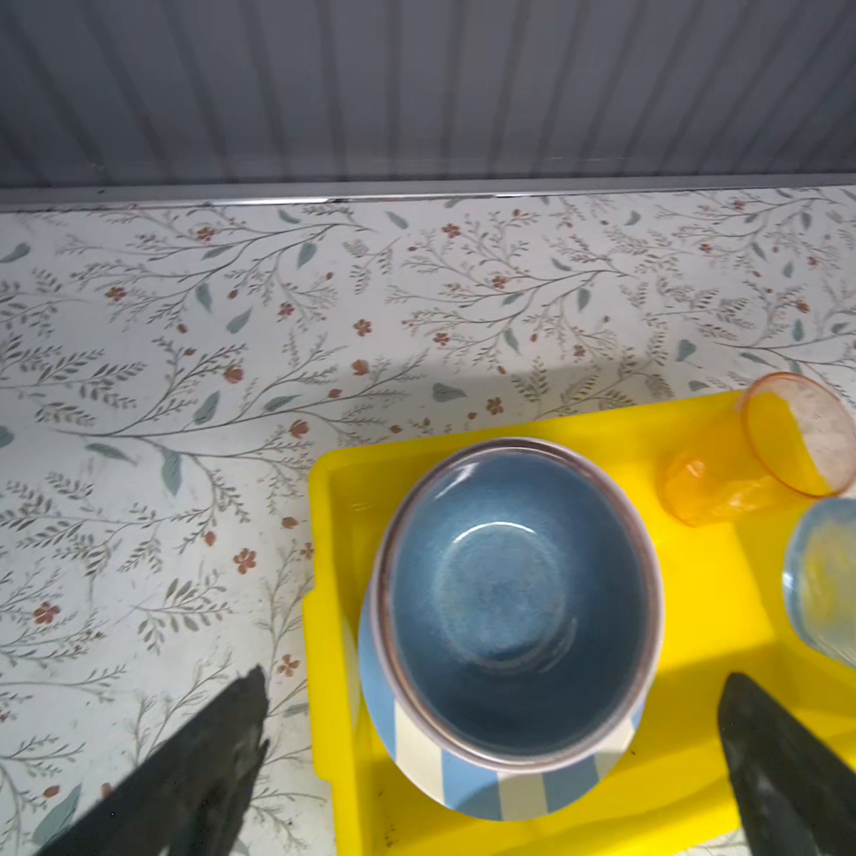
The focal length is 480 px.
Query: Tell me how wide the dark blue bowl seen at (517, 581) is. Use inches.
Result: Somewhere near 5.7 inches.
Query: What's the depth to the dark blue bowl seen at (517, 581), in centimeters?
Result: Depth: 29.7 centimeters.
